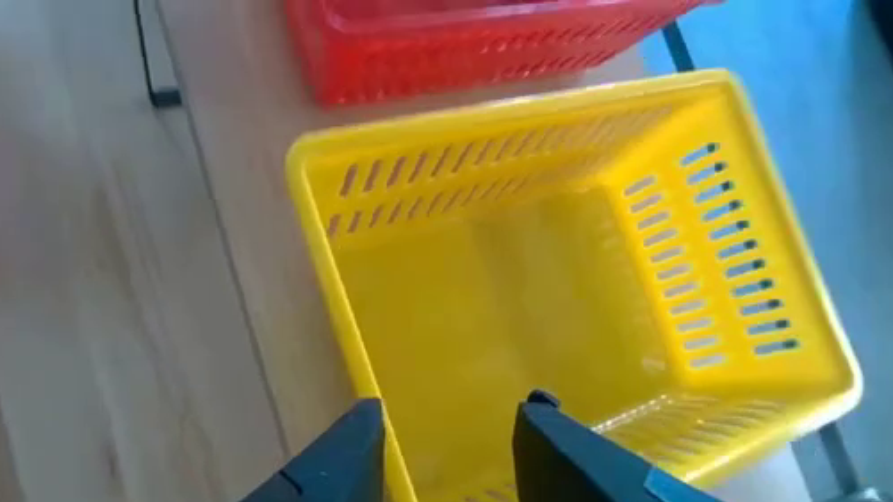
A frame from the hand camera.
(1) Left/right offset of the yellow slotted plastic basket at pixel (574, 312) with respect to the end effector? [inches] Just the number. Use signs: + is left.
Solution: -2.3
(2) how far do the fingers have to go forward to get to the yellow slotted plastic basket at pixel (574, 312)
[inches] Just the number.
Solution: 4.5
